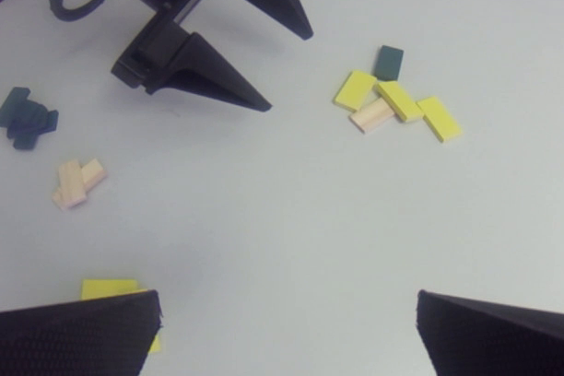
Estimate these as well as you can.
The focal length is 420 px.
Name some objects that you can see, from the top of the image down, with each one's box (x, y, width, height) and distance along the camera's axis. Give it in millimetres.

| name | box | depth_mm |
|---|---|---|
| dark green block | [372, 45, 32, 36] | 353 |
| yellow block | [334, 70, 42, 42] | 340 |
| yellow block | [375, 81, 48, 41] | 328 |
| yellow block | [417, 97, 46, 46] | 328 |
| light wooden block | [349, 98, 46, 36] | 330 |
| dark green block | [7, 100, 42, 38] | 311 |
| light wooden block | [58, 159, 29, 49] | 292 |
| light wooden block | [80, 279, 63, 21] | 262 |

